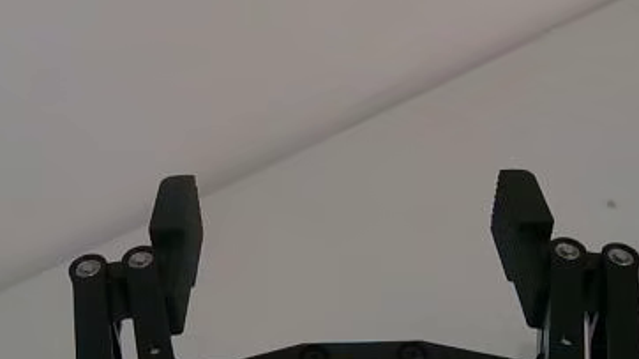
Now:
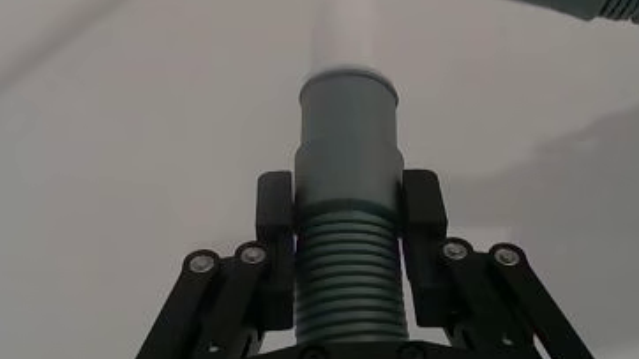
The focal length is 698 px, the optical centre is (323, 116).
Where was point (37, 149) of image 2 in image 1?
[331, 240]
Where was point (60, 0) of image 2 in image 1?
[360, 124]
